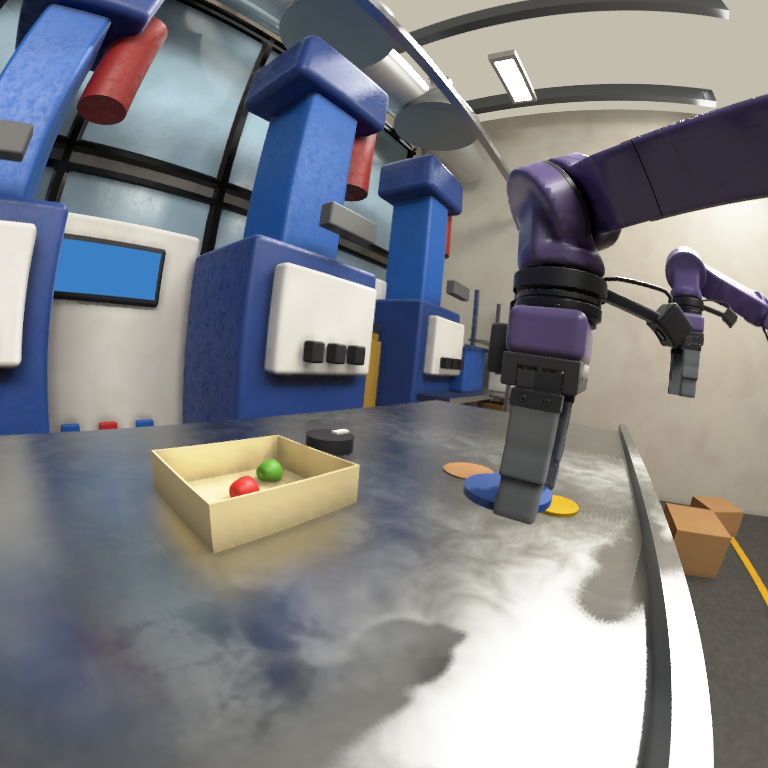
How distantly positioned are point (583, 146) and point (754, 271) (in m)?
2.244

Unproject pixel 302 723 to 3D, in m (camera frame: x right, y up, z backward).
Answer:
(-0.046, -0.191, -0.127)

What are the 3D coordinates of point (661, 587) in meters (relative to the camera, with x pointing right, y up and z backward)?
(0.253, -0.186, -0.210)

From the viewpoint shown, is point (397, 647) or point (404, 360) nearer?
point (397, 647)

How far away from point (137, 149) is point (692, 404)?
15.421 ft

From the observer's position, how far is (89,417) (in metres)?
1.112

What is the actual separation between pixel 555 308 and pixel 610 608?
278 millimetres

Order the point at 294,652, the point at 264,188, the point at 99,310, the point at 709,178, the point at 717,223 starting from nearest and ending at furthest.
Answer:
1. the point at 709,178
2. the point at 294,652
3. the point at 99,310
4. the point at 264,188
5. the point at 717,223

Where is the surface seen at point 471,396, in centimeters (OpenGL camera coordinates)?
(63.6, -9.1, -249.2)

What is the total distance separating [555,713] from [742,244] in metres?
4.097

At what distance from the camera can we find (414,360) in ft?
7.495

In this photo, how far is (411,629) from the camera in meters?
0.224

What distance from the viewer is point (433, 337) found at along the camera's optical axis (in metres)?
2.292

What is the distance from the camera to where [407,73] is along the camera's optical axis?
196.3 centimetres

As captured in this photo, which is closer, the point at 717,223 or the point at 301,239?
the point at 301,239

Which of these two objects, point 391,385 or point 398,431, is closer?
point 398,431

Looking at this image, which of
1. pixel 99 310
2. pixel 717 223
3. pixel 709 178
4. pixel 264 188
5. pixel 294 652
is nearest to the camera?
pixel 709 178

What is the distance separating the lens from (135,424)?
1277 mm

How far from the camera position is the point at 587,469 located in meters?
0.690

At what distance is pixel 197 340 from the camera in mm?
1350

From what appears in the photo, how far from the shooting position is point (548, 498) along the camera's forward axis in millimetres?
228

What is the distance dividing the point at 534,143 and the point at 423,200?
211.8 cm

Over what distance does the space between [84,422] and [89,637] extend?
143.0 centimetres
